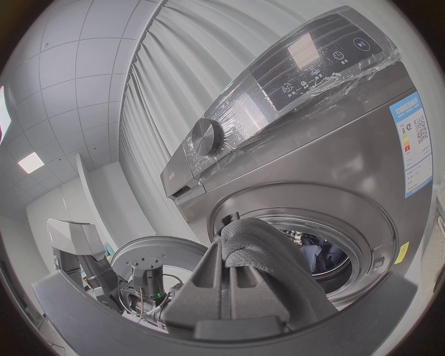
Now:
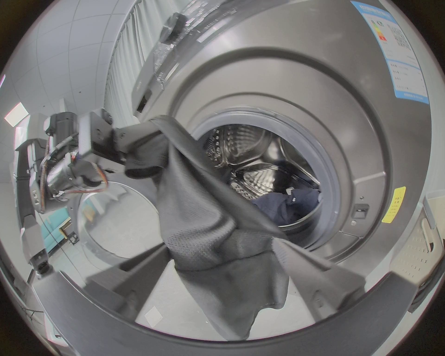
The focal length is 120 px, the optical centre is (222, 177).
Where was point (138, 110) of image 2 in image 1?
[174, 195]
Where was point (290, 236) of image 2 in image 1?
[328, 280]
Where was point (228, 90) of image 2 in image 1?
[273, 205]
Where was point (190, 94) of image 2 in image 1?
[235, 201]
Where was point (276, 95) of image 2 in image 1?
[313, 211]
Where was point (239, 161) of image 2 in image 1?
hidden
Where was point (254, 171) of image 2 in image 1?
hidden
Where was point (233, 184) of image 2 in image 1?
hidden
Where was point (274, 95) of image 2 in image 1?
[312, 211]
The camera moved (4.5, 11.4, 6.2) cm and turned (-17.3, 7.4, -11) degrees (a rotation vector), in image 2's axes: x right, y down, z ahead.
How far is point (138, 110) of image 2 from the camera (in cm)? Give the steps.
Match in image 1: (174, 195)
Lens distortion: too large to triangulate
Depth ~ 27.7 cm
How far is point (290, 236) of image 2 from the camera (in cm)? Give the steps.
Match in image 1: (328, 280)
Lens distortion: too large to triangulate
Depth ~ 24.3 cm
